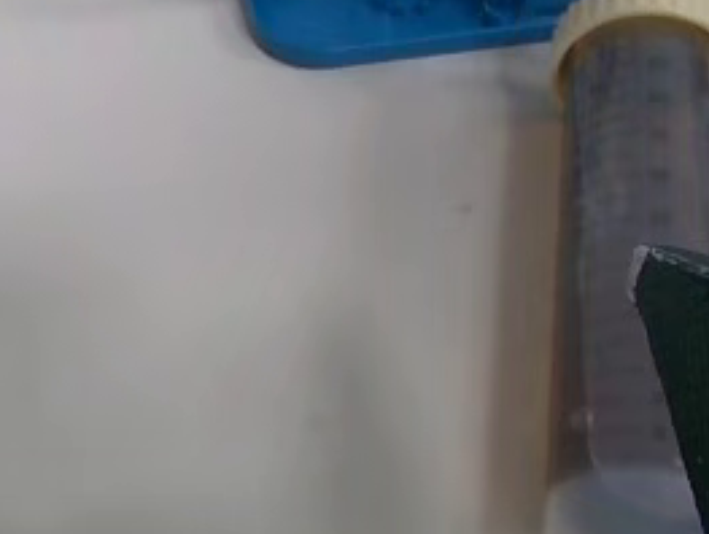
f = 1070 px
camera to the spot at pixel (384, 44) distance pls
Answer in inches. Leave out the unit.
9.1
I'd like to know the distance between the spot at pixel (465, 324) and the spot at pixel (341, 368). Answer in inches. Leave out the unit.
1.0
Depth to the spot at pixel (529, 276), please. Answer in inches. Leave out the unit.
8.0
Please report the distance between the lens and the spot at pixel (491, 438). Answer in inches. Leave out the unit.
7.2
